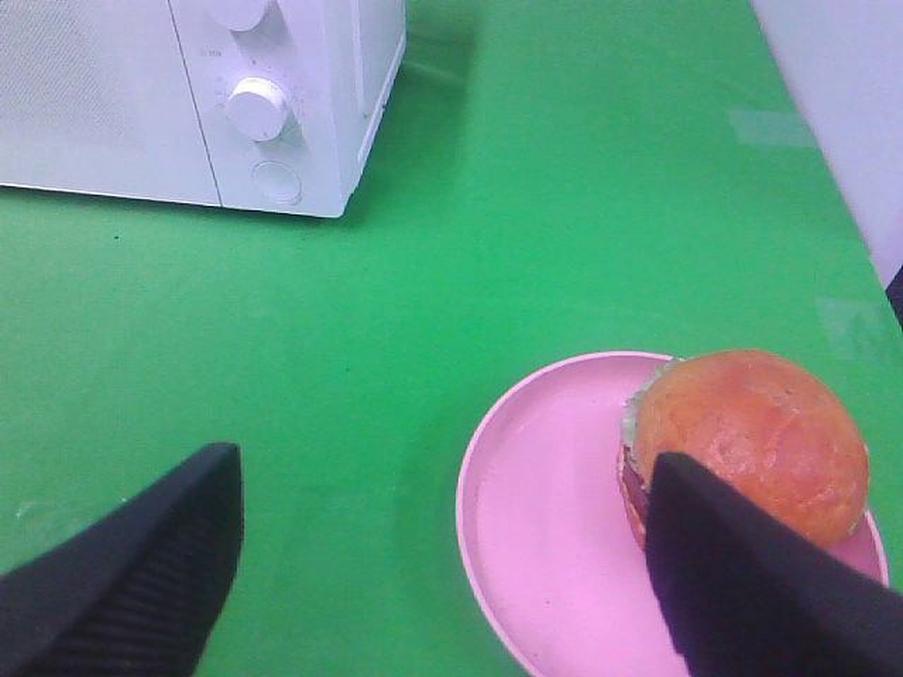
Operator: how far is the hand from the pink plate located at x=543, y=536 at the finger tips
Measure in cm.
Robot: 26.9
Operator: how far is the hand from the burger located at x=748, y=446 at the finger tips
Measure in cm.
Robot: 20.6
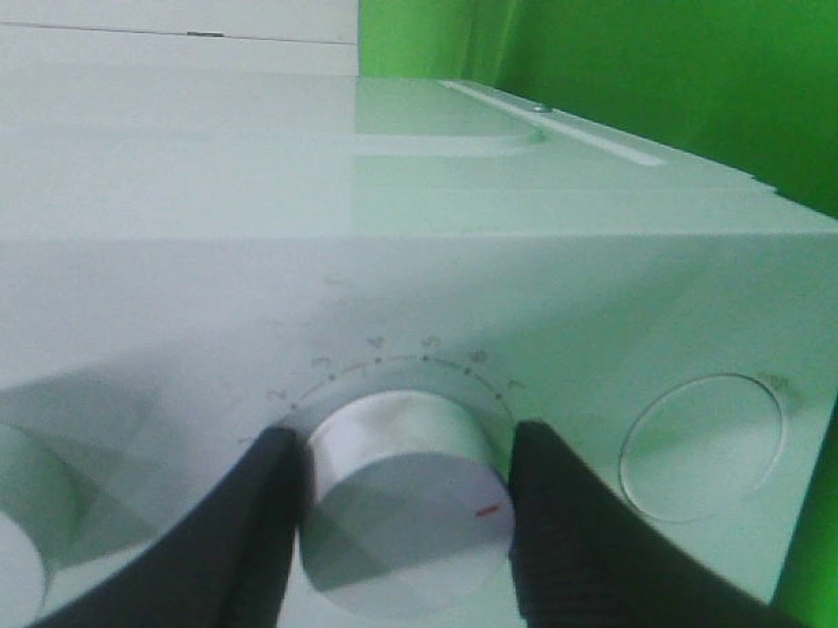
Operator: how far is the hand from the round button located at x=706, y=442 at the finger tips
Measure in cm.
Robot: 5.8
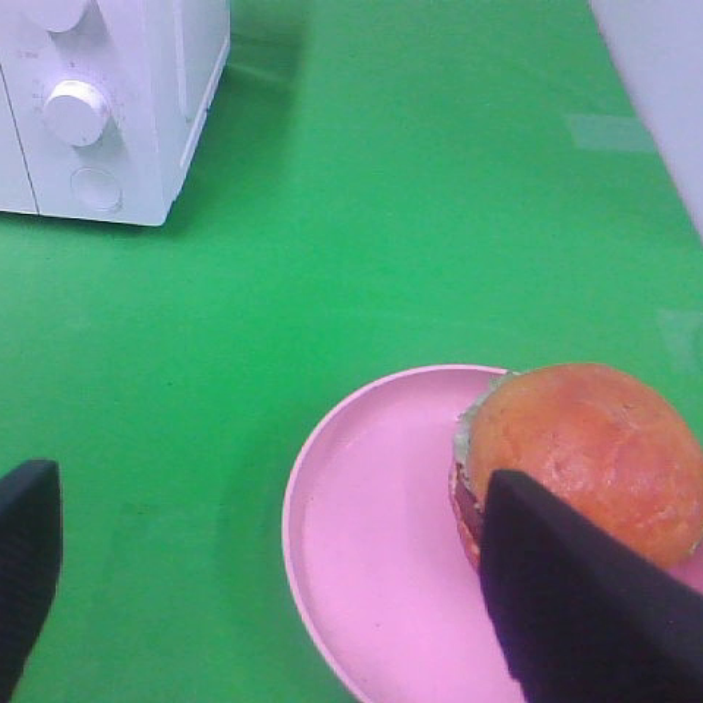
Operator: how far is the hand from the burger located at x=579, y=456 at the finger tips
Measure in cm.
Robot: 20.7
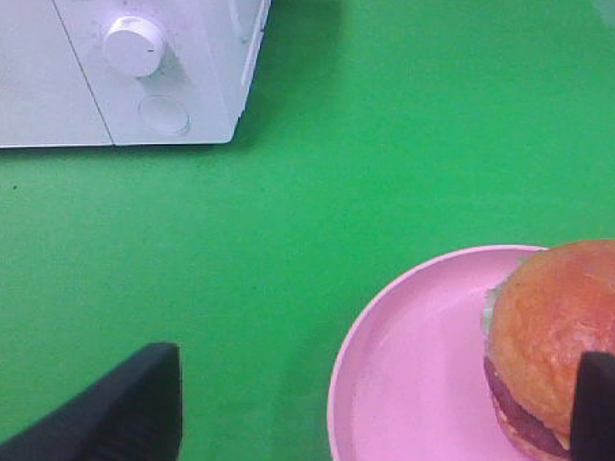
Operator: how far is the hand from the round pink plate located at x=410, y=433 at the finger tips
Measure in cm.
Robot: 26.8
